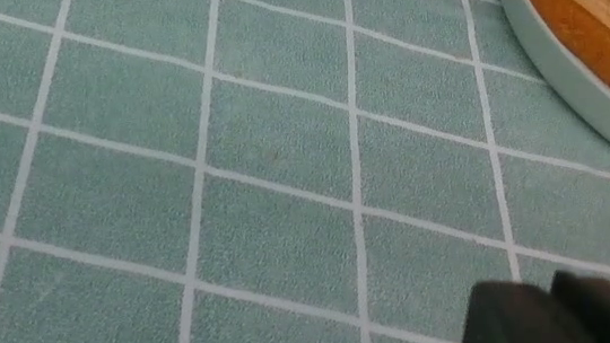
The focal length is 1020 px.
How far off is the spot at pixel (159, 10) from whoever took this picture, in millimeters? Looks like 340 millimeters.
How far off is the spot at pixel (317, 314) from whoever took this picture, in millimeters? Looks like 280 millimeters.
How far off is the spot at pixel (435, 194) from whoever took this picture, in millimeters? Looks like 332 millimeters.
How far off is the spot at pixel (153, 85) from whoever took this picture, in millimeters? Looks like 314 millimeters.
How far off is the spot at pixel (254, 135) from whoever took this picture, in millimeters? Looks like 317 millimeters.
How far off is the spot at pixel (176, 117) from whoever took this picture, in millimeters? Looks like 309 millimeters.
